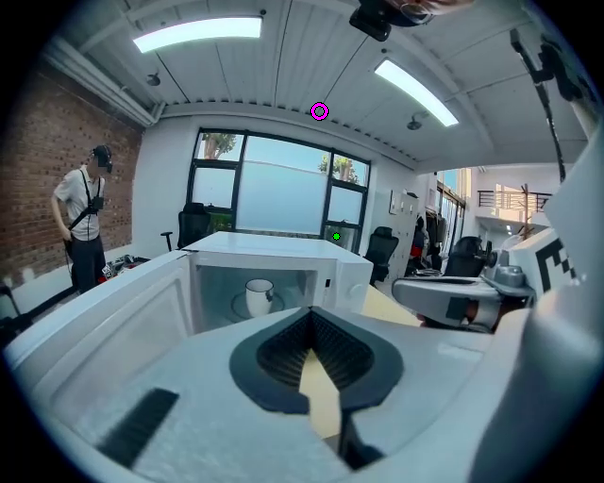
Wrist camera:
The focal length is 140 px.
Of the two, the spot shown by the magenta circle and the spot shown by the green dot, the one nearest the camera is the spot shown by the magenta circle.
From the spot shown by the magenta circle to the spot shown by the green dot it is 2.3 meters.
